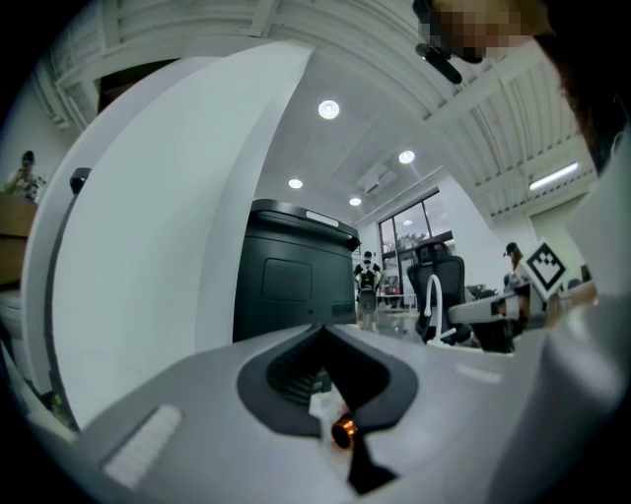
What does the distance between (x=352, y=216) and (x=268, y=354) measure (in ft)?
24.255

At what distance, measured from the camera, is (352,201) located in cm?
621.8

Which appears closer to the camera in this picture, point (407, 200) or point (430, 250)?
point (430, 250)

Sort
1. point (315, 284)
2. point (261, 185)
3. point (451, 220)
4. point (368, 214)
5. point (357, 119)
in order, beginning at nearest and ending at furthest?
point (315, 284) < point (357, 119) < point (451, 220) < point (261, 185) < point (368, 214)

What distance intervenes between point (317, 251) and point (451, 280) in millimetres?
1077

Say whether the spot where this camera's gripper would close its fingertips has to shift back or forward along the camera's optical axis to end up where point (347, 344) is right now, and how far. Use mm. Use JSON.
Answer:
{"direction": "back", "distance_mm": 32}

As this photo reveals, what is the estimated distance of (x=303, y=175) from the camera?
516.9 cm

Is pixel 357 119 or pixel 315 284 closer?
pixel 315 284

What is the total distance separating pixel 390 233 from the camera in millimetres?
6445

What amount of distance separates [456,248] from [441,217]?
1.419 m

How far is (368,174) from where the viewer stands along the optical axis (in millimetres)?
5028

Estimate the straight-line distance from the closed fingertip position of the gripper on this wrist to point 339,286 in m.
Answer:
0.455

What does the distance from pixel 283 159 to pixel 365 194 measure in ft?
11.427

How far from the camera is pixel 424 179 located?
449.3 centimetres

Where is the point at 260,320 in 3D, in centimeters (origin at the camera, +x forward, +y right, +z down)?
(37.6, -16.2, 19.2)

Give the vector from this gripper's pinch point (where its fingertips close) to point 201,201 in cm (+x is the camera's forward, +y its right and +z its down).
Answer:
(0.3, -11.7, -10.0)

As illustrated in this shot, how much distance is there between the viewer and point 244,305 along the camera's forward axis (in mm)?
369

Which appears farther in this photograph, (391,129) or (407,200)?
(407,200)

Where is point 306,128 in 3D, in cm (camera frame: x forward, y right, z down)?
(362.8, -38.7, -362.3)

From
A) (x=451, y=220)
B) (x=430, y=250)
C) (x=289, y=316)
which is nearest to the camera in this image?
(x=289, y=316)

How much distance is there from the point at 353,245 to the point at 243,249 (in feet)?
1.510

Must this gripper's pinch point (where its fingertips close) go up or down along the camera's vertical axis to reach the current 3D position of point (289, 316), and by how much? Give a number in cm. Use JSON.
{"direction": "down", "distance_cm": 14.1}

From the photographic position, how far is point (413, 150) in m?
3.881

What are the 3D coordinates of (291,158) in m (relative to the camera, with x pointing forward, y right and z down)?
(4.557, -0.954, -3.166)

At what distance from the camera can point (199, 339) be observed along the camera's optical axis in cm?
9.8

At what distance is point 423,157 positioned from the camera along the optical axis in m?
4.022
